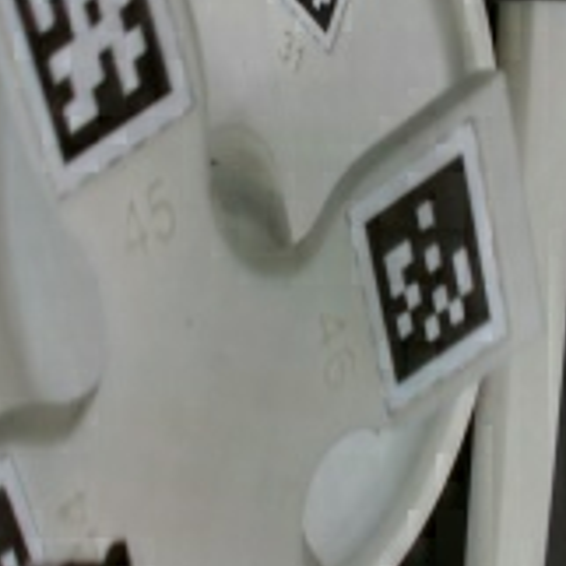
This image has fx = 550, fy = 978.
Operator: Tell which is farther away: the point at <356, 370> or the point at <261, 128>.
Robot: The point at <261, 128>.
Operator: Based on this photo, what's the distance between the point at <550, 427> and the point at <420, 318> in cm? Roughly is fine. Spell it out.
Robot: Thirteen centimetres.
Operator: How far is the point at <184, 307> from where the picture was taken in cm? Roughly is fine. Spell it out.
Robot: Ten centimetres.
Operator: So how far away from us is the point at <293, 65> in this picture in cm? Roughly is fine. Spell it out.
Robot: Twenty centimetres.
